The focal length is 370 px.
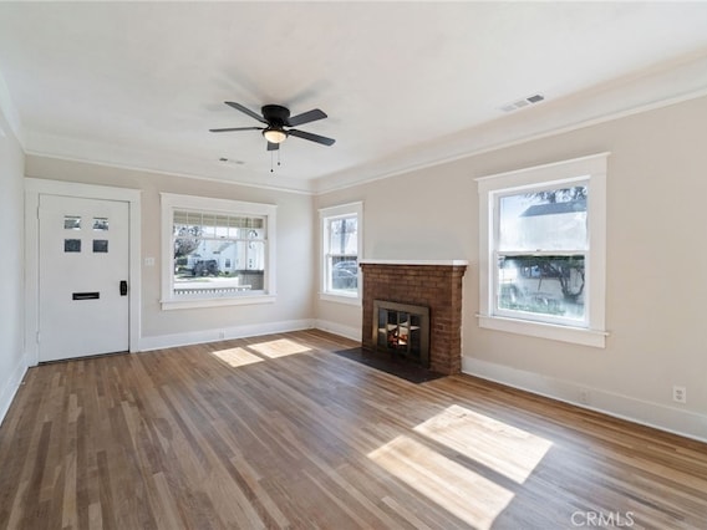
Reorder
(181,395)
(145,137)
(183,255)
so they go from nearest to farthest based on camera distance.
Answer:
(181,395) < (145,137) < (183,255)

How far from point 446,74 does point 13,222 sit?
441 centimetres

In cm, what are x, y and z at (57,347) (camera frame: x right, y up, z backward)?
(-376, -105, -449)

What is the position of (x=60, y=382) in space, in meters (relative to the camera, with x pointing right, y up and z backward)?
(-3.14, -1.26, -3.79)

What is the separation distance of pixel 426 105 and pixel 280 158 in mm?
2502

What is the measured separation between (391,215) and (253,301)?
2.73 meters

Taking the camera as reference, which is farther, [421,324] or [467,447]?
[421,324]

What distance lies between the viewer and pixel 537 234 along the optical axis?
384cm

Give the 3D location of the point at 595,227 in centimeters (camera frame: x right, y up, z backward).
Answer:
(214, 34, -336)

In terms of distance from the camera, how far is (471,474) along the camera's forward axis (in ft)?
7.64

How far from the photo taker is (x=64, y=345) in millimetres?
4523

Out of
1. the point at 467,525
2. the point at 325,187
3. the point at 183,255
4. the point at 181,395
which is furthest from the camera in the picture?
the point at 325,187

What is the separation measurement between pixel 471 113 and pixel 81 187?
15.8ft

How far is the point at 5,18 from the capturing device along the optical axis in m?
2.20

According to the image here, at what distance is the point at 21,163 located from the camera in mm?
4086

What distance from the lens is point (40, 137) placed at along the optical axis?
14.1ft

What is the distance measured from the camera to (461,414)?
3.21 metres

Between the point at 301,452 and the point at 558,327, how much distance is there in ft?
8.67

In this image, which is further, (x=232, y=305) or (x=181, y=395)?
(x=232, y=305)

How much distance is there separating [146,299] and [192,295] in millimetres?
672

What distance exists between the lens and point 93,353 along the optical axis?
473cm

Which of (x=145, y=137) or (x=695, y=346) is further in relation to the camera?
(x=145, y=137)

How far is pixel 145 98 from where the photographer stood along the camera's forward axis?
3.32 metres
